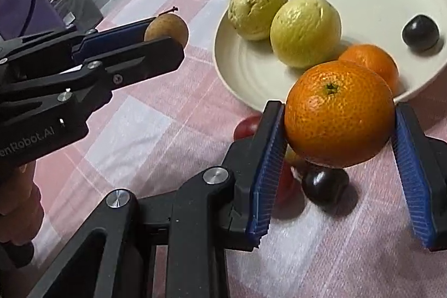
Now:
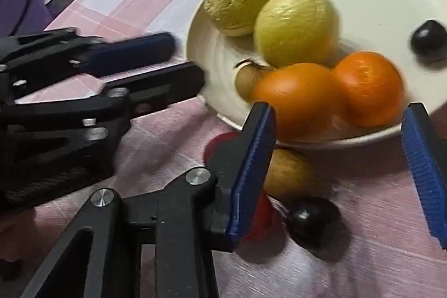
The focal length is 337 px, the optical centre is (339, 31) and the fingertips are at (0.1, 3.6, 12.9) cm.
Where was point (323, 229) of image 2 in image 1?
[334, 189]
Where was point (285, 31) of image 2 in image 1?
[293, 31]
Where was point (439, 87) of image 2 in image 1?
[427, 71]
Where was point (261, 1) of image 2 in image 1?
[275, 9]
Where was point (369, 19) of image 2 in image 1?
[368, 17]
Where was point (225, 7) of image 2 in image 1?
[245, 16]
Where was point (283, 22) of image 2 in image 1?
[291, 24]
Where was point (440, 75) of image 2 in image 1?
[429, 60]
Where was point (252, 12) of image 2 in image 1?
[268, 18]
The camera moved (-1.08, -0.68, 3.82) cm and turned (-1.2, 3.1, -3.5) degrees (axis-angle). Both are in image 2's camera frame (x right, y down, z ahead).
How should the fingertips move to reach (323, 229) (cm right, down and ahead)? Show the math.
Same point in image 1: (334, 189)
Lens distortion: too large to triangulate
Estimated depth ~ 12.4 cm
Right of the camera ~ -0.7 cm
Down from the camera ~ 8.4 cm
Offset = (right, down, depth) - fingertips = (-0.7, 8.4, 12.4) - (0.1, 3.6, 12.9) = (-0.8, 4.8, -0.5) cm
If I closed now, would that point be between the fingertips? no
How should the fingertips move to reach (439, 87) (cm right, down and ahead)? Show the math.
Same point in image 1: (427, 71)
Lens distortion: small
Without the rotation = (427, 71) rotated by (1.2, -3.1, 3.5) degrees = (405, 68)
Disparity in x = 405 - 439 = -34 px
Pixels from centre = 405 - 339 = 66 px
Depth = (focal length * move right - pixels from centre * move ahead) / disparity = (337 * (-1.08) - 66 * 3.82) / (-34) = (-363.96 - 252.12) / (-34) = -616.08 / (-34) = 18.1 cm
Right of the camera ~ 5.6 cm
Down from the camera ~ 3.2 cm
Offset = (right, down, depth) - fingertips = (5.6, 3.2, 18.1) - (0.1, 3.6, 12.9) = (5.5, -0.4, 5.2) cm
If I closed now, would that point be between the fingertips? no
